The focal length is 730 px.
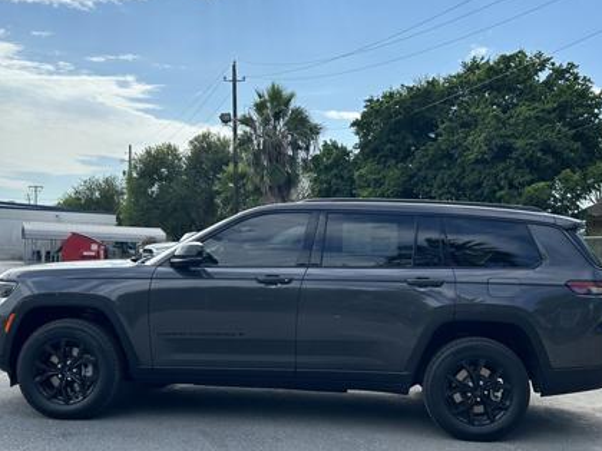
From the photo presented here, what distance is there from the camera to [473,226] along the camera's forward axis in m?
5.89

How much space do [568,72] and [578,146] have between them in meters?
3.37

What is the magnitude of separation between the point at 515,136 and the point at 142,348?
20.0m

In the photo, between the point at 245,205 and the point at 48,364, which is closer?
the point at 48,364

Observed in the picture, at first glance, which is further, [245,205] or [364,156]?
[245,205]

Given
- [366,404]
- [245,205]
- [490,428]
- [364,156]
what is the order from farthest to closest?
[245,205] → [364,156] → [366,404] → [490,428]

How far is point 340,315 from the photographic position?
5.67 m

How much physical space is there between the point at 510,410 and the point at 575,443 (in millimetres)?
648

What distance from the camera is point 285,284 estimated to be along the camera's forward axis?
5730 mm

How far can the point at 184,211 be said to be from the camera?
63356 mm

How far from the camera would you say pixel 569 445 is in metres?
5.59

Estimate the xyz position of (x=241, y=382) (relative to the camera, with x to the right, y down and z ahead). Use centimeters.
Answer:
(-48, 126, 582)

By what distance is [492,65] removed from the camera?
26586mm

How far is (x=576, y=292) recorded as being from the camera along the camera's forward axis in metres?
5.59

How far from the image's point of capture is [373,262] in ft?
19.1

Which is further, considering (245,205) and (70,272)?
(245,205)

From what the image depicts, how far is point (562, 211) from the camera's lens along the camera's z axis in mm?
22615

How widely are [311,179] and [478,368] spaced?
28.8 meters

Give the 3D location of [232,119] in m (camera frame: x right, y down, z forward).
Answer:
(-3.19, -4.96, 34.97)

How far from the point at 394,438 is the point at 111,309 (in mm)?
2465

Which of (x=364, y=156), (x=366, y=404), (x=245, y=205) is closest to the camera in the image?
(x=366, y=404)

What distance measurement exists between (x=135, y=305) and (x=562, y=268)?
3.38 meters

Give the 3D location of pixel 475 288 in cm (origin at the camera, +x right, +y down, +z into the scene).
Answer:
(135, 49, 564)
